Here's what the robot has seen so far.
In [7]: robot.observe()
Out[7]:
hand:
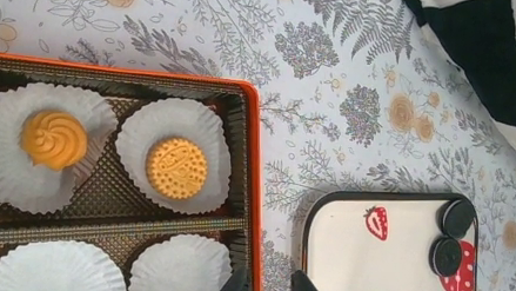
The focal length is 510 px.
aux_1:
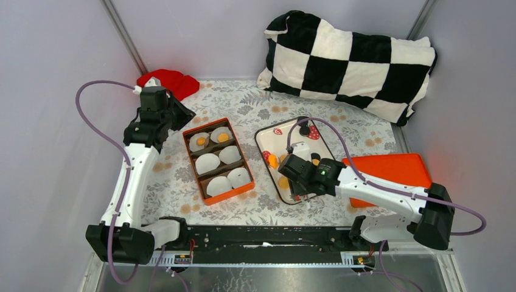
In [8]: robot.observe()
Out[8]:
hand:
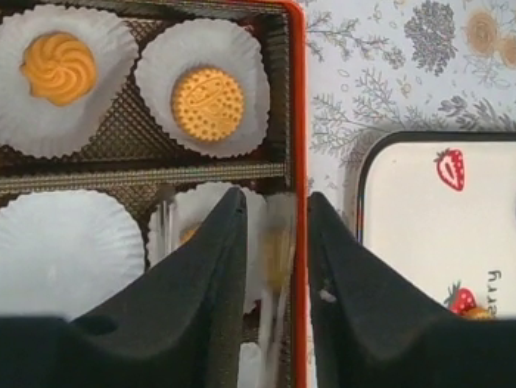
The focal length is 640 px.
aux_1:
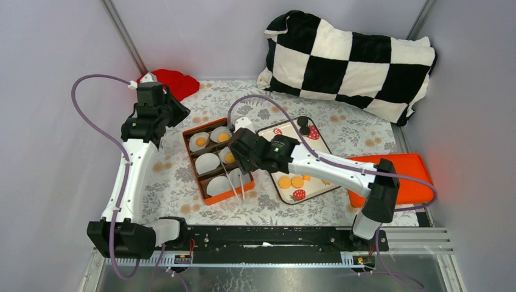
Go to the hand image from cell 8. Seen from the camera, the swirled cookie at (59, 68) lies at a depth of 36.2 centimetres.
